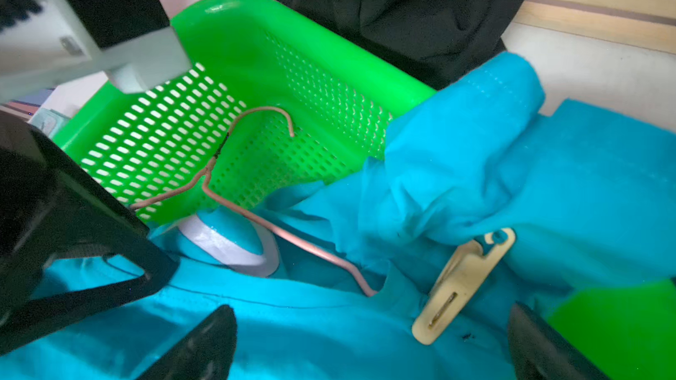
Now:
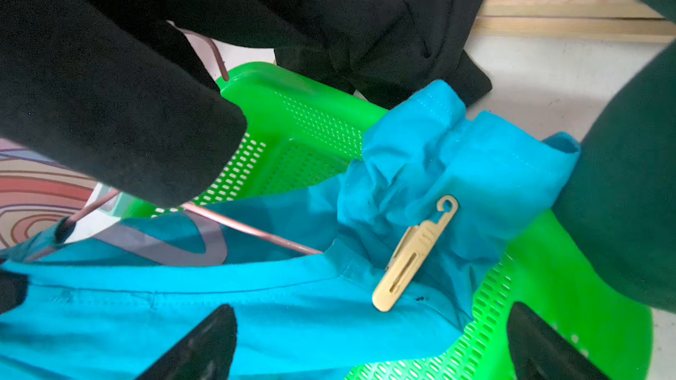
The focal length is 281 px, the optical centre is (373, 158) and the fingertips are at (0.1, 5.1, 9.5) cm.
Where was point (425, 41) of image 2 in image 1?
[461, 10]
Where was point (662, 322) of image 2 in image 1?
out of view
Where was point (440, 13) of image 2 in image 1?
out of view
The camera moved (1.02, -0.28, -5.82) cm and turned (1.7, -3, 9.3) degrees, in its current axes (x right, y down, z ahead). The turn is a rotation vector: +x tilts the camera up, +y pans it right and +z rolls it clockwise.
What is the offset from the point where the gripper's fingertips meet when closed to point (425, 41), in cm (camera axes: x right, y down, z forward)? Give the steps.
Match in image 1: (461, 10)
Lens distortion: small
With the camera's turn undone = (461, 10) rotated by (-1.7, 3, -9.3) degrees = (451, 5)
Parallax in y = 5 - 41 = -36 px
Pixels from centre = 5 - 158 = -153 px
Depth = (focal length * move down - pixels from centre * move ahead) / parallax = (281 * (-0.28) - (-153) * (-5.82)) / (-36) = (-78.68 - 890.46) / (-36) = -969.14 / (-36) = 26.9 cm
Right of the camera: about 5.0 cm
Down from the camera: about -10.5 cm
Offset = (right, down, depth) - fingertips = (5.0, -10.5, 26.9) - (0.1, 5.1, 9.5) = (4.9, -15.6, 17.4) cm
Between the fingers? no
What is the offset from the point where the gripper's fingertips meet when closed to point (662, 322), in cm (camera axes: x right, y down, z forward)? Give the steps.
Match in image 1: out of view, so can't triangulate
Depth by eye: about 19.6 cm
Right of the camera: about 20.3 cm
Down from the camera: about 10.6 cm
Offset = (right, down, depth) - fingertips = (20.3, 10.6, 19.6) - (0.1, 5.1, 9.5) = (20.2, 5.5, 10.1) cm
Between the fingers? no
